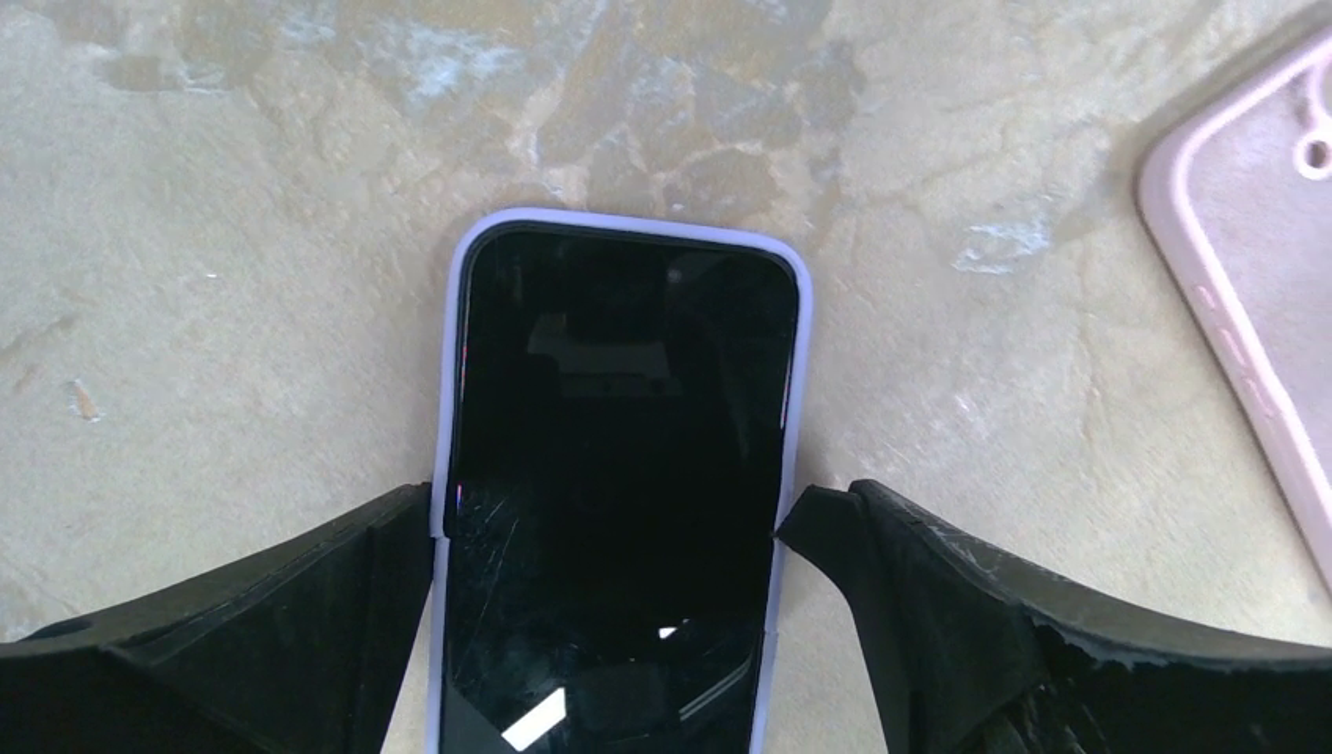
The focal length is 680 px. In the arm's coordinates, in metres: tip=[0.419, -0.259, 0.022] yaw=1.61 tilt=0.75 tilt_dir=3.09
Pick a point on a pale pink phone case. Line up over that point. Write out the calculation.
Pale pink phone case: pixel (1236, 172)
Spot straight below the gripper: (640, 495)
Gap right in the picture ≈ 0.142 m
Gap up in the picture ≈ 0.074 m
Picture right, in the arm's axes = (cos(yaw), sin(yaw)) = (cos(1.61), sin(1.61)) = (-0.039, 0.999)
Picture up, in the arm's axes = (-sin(yaw), cos(yaw)) = (-0.999, -0.039)
Move = gap right * picture right + gap up * picture up = 0.142 * (-0.039, 0.999) + 0.074 * (-0.999, -0.039) = (-0.079, 0.139) m
Goal = tip + move = (0.419, -0.259) + (-0.079, 0.139) = (0.340, -0.120) m
Distance to move = sqrt((-0.079)^2 + 0.139^2) = 0.160 m
Already lined up (within 0.02 m)? 0.160 >= 0.02, so no
